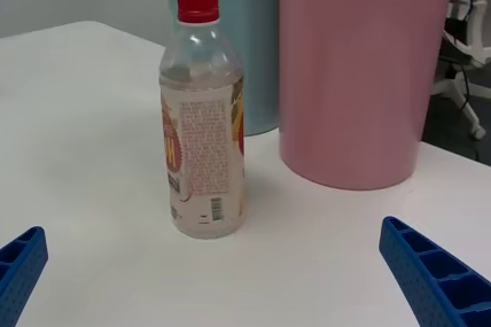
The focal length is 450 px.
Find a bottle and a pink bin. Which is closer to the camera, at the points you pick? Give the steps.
Bottle: pixel (201, 85), depth ≈ 33.3 cm
Pink bin: pixel (359, 44), depth ≈ 38.1 cm
Depths: 33.3 < 38.1
Closer to the camera: bottle
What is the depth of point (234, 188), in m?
0.381
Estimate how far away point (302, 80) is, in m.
0.427
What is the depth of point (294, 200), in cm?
43.8
